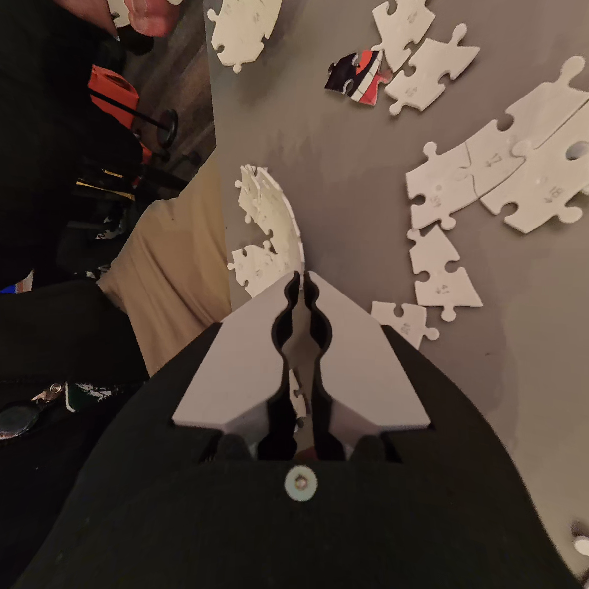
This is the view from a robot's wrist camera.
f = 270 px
Between the spot at pixel <207, 180> and the spot at pixel <359, 166>, what's the distance? Give it in meters. Roughly 0.228m in a straight line.
Quick one: depth of the spot at pixel <496, 60>? Give it in meters. Approximately 0.113m.
Find the distance between the spot at pixel <40, 576> and the camera. Give it in meters. About 0.042m.
